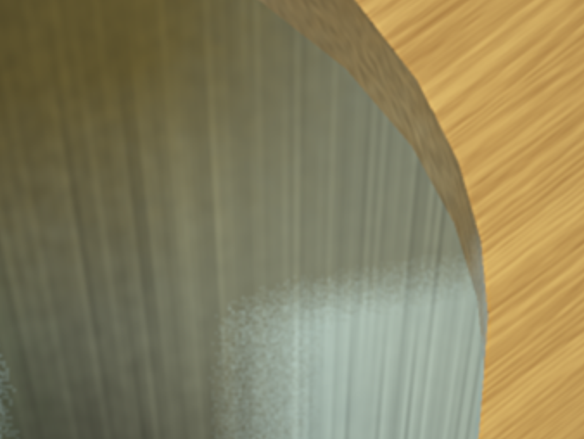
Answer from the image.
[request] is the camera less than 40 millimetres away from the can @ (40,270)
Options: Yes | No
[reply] Yes
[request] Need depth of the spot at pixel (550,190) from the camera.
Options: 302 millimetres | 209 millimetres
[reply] 209 millimetres
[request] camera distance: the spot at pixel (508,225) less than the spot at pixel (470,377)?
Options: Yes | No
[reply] No
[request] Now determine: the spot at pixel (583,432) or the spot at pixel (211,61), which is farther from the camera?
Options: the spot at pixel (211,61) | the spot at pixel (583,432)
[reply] the spot at pixel (583,432)
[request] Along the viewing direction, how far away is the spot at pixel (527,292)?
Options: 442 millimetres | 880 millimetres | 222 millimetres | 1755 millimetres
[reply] 222 millimetres
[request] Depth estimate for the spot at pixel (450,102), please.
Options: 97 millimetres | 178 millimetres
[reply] 178 millimetres
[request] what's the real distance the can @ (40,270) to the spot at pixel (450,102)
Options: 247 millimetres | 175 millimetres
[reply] 175 millimetres
